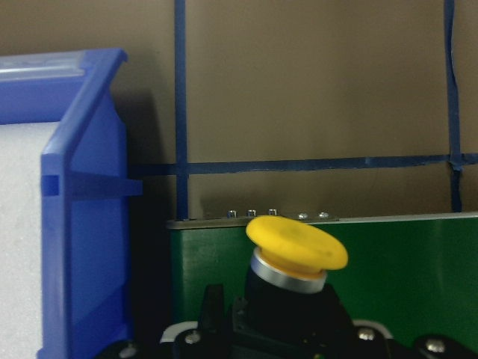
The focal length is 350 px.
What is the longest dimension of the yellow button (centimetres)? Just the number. 4
